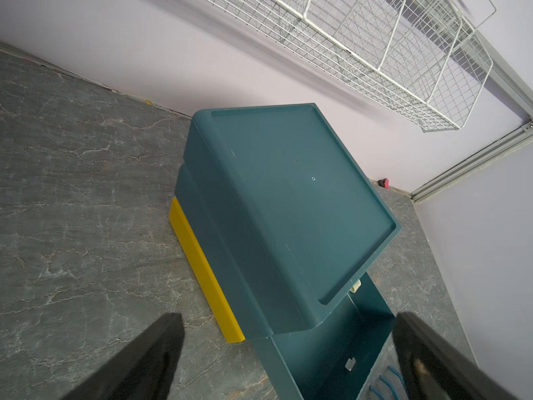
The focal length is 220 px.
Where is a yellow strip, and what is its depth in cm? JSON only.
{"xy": [207, 279], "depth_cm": 30.6}
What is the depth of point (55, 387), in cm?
23.5
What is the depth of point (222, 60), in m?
0.430
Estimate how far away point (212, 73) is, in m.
0.447
